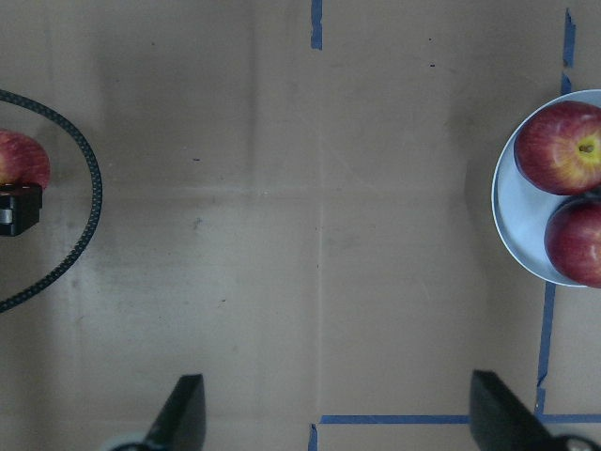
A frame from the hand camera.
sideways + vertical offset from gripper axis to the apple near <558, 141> right by 18.9 cm, up by 10.6 cm
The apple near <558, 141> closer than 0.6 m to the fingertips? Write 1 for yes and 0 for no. 1
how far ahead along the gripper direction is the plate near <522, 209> 26.3 cm
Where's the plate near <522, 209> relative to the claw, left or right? right
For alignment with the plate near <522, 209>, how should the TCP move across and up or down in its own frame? right by 19.5 cm, up by 4.8 cm
